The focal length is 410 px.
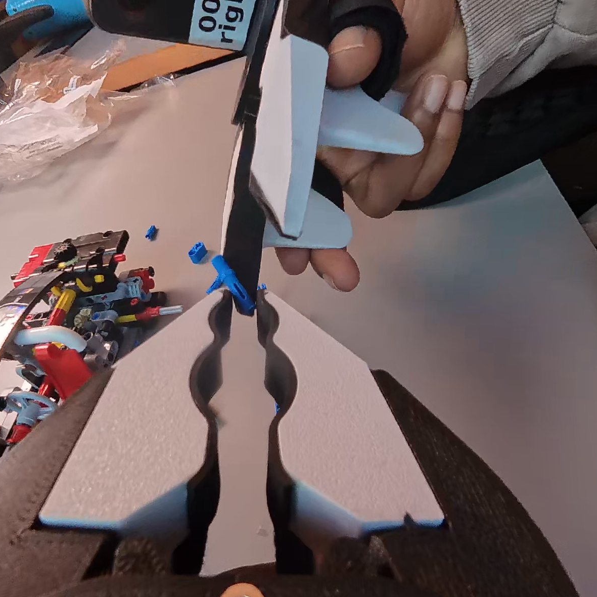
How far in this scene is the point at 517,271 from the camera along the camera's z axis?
0.756 feet

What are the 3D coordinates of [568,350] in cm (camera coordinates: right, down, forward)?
(11.6, 2.4, 19.5)

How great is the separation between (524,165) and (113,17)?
9.87 inches

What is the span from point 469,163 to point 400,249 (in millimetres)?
71

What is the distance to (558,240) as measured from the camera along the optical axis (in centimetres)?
23.9

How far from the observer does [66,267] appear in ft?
0.783

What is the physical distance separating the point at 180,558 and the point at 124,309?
14.4cm

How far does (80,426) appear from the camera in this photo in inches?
2.89

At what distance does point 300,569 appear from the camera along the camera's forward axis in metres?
0.149

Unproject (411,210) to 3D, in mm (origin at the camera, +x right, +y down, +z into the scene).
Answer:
(70, -55, 283)

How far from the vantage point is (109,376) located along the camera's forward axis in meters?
0.086

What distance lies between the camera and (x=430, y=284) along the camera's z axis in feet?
0.775

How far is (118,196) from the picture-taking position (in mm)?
399

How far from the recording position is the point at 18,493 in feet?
0.195

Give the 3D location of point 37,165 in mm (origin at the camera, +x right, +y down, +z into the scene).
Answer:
(-307, -153, 452)
